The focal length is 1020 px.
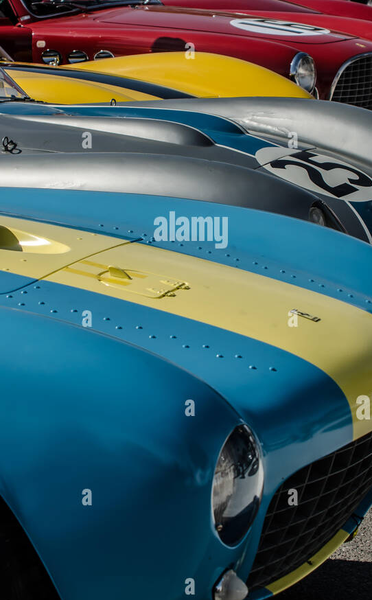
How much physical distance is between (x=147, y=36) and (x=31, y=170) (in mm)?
3524

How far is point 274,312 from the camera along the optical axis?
229 centimetres

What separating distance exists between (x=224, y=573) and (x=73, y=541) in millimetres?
285

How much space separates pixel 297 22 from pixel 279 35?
2.55 feet

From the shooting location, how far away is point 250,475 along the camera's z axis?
1.87 metres

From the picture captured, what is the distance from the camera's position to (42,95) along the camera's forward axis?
4815mm

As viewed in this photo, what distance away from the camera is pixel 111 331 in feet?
6.76

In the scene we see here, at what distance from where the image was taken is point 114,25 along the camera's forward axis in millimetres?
6725

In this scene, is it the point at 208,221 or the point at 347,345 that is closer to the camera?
the point at 347,345

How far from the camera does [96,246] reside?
2.54 meters

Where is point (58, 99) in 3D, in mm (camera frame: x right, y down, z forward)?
(-608, -958, 4846)

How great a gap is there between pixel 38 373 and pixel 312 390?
0.55m

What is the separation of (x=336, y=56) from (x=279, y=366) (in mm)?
5034

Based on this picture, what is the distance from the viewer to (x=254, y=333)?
2167mm

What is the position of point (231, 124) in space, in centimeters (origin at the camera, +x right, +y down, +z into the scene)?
(19, -74, 429)

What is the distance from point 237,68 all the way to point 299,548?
410 cm

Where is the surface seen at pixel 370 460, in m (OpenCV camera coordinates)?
(0.41, 0.35, 2.26)

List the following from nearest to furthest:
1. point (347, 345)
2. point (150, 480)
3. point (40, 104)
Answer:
point (150, 480) < point (347, 345) < point (40, 104)

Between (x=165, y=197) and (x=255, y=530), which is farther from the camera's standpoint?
(x=165, y=197)

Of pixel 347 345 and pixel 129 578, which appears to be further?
pixel 347 345

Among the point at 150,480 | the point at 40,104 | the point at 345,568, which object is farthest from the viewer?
the point at 40,104

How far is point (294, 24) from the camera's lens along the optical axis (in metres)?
7.35

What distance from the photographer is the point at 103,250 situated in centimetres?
251
